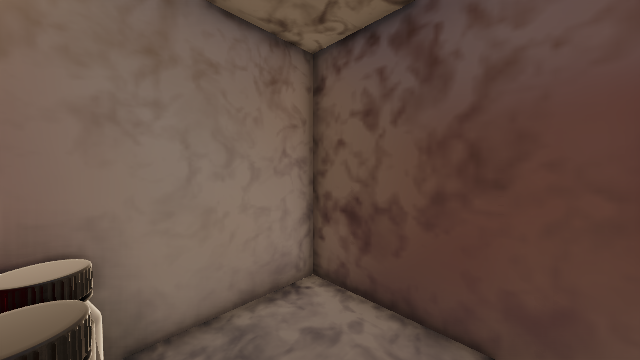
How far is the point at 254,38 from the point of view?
24.2 cm

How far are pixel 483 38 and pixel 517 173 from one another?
0.105 meters

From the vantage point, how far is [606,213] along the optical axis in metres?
0.133

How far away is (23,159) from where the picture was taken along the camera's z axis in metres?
0.137

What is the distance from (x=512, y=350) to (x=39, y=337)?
25.8 cm

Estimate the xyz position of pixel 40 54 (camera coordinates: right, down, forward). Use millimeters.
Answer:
(-174, -78, 141)

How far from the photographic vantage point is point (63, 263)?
12.9 cm

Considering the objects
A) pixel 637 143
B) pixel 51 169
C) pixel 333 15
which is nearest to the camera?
pixel 637 143

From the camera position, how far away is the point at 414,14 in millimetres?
208

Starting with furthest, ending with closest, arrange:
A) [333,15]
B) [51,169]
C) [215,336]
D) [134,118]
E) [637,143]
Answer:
1. [333,15]
2. [215,336]
3. [134,118]
4. [51,169]
5. [637,143]

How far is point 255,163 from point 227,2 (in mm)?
151

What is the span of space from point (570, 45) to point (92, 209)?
333 millimetres

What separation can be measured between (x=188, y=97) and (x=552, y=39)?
27.2 cm

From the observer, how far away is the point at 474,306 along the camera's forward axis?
181mm

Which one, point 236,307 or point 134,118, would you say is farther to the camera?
point 236,307

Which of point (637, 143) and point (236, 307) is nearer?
point (637, 143)

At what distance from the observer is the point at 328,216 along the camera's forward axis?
0.953ft

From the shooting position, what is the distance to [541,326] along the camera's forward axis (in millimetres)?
154

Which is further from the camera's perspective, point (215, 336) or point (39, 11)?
point (215, 336)

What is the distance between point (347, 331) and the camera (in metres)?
0.202

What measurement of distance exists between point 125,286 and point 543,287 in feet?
0.984

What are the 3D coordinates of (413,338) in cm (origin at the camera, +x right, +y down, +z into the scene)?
(8.0, 13.6, 19.4)

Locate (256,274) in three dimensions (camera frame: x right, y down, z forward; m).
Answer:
(-0.071, 0.105, 0.252)
